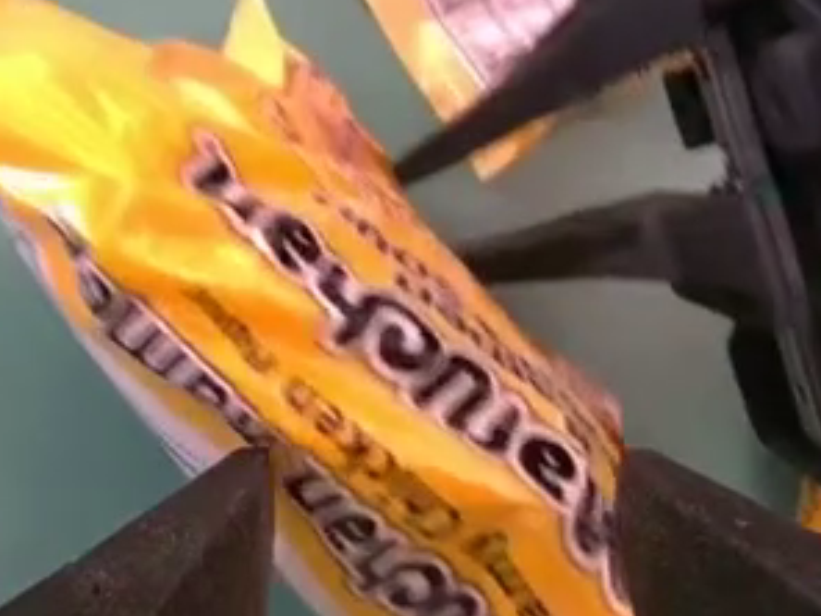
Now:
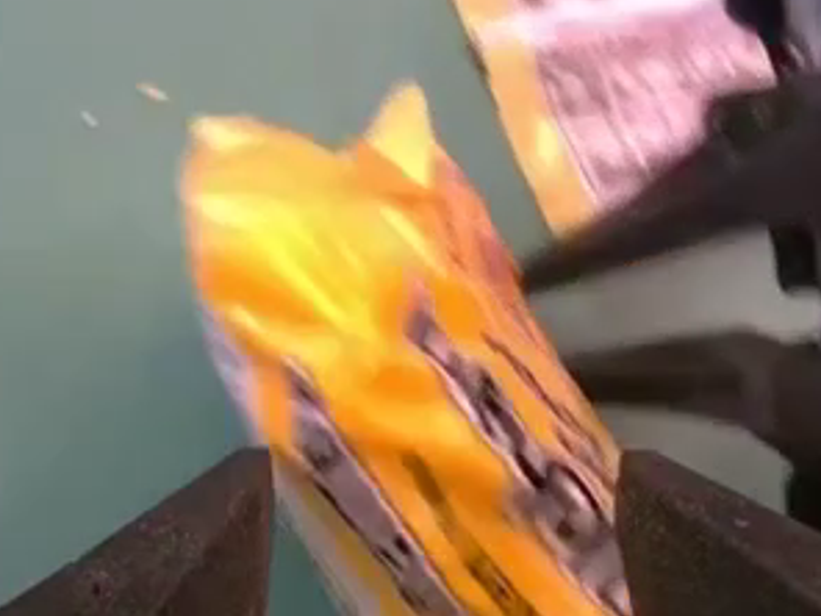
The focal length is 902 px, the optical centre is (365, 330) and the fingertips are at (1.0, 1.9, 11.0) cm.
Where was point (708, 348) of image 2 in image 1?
[609, 211]
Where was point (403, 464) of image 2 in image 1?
[194, 306]
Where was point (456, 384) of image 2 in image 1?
[247, 223]
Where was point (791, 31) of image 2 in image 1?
out of view
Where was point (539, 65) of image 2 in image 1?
out of view
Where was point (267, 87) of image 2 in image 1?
out of view
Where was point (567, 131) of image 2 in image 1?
[449, 29]
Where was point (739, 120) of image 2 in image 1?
out of view
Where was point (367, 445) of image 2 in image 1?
[144, 286]
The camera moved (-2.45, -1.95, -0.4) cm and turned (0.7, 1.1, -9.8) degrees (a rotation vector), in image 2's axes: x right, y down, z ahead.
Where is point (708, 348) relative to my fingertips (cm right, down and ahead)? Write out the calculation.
In image 1: (609, 211)
Lens distortion: small
Without the rotation = (609, 211) rotated by (-0.7, -1.1, 9.8) degrees = (606, 264)
Disparity in x = 606 - 708 = -102 px
Pixels from centre = 606 - 365 = 241 px
Depth = (focal length * move right - pixels from centre * move ahead) / disparity = (902 * (-2.45) - 241 * (-0.4)) / (-102) = (-2209.9 - (-96.4)) / (-102) = -2113.5 / (-102) = 20.7 cm
Right of the camera = (x - centre x) * depth / focal length = (708 - 365) * 20.7 / 902 = 7.9 cm
Down from the camera = (y - centre y) * depth / focal length = (348 - 330) * 20.7 / 902 = 0.4 cm
Offset = (right, down, depth) - fingertips = (7.9, 0.4, 20.7) - (1.0, 1.9, 11.0) = (6.9, -1.5, 9.7) cm
Between the fingers? no
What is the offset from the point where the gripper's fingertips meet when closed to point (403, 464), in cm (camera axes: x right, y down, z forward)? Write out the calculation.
In image 1: (194, 306)
Lens distortion: small
Without the rotation = (194, 306) rotated by (-0.7, -1.1, 9.8) degrees = (182, 287)
Disparity in x = 182 - 403 = -221 px
Pixels from centre = 182 - 365 = -183 px
Depth = (focal length * move right - pixels from centre * move ahead) / disparity = (902 * (-2.45) - (-183) * (-0.4)) / (-221) = (-2209.9 - 73.2) / (-221) = -2283.1 / (-221) = 10.3 cm
Right of the camera = (x - centre x) * depth / focal length = (403 - 365) * 10.3 / 902 = 0.4 cm
Down from the camera = (y - centre y) * depth / focal length = (464 - 330) * 10.3 / 902 = 1.5 cm
Offset = (right, down, depth) - fingertips = (0.4, 1.5, 10.3) - (1.0, 1.9, 11.0) = (-0.6, -0.4, -0.7) cm
Between the fingers? yes
